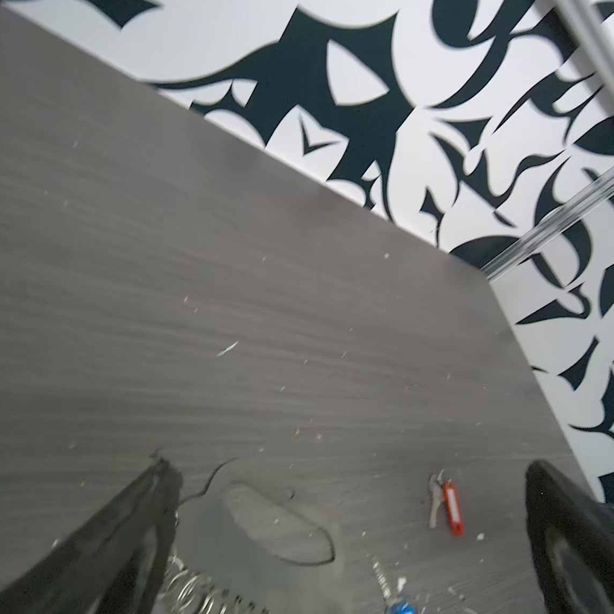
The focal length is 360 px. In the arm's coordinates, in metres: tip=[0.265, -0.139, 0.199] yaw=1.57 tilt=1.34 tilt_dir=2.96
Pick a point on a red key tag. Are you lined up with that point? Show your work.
Red key tag: pixel (457, 524)
Going straight down, the gripper lands at: (128, 594)
Gap right in the picture ≈ 0.301 m
Gap up in the picture ≈ 0.075 m
Picture right, in the arm's axes = (cos(yaw), sin(yaw)) = (cos(1.57), sin(1.57)) = (0.001, 1.000)
Picture up, in the arm's axes = (-sin(yaw), cos(yaw)) = (-1.000, 0.001)
Move = gap right × picture right + gap up × picture up = 0.301 × (0.001, 1.000) + 0.075 × (-1.000, 0.001) = (-0.075, 0.301) m
Target = tip + move = (0.265, -0.139) + (-0.075, 0.301) = (0.190, 0.162) m
Distance to move = √((-0.075)² + 0.301²) = 0.310 m
Lined up (within 0.02 m)? 0.310 ≥ 0.02, so no
